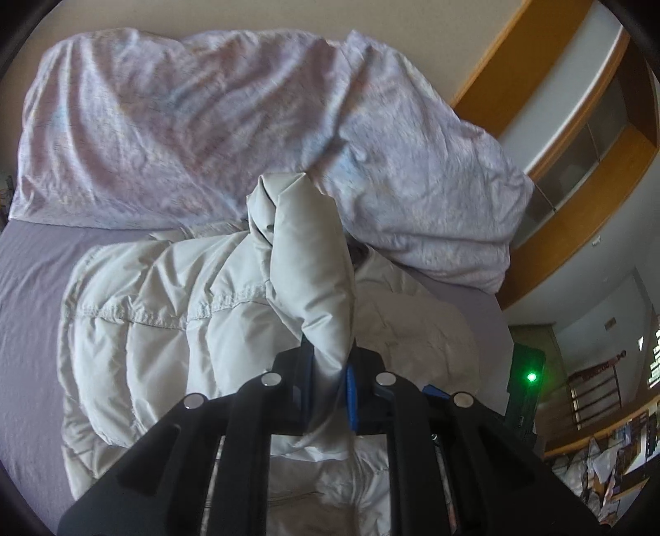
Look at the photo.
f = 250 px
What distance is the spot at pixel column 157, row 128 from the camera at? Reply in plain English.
22.8 cm, roughly.
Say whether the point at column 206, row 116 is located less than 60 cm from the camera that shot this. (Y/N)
Y.
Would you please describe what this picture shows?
A black gripper is holding up a fold of a pale, puffy quilted garment on a bed with a lilac-grey sheet, with a pastel patterned piece of bedding behind it and part of the room visible on the right.
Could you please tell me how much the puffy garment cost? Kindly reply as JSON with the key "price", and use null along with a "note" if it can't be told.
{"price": null, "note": "The price can't be told from the photo."}
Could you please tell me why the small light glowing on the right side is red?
It's actually green, not red.
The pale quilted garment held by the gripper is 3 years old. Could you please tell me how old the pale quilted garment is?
The pale quilted garment is 3 years old.
